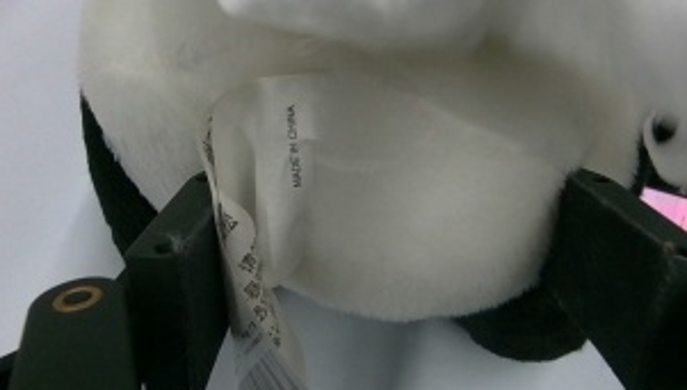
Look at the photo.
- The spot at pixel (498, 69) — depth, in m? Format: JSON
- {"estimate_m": 0.089}
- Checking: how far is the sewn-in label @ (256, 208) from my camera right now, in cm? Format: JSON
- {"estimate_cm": 8.8}
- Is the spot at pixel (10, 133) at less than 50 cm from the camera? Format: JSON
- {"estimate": true}
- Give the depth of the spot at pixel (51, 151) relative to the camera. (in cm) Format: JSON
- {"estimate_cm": 19.7}
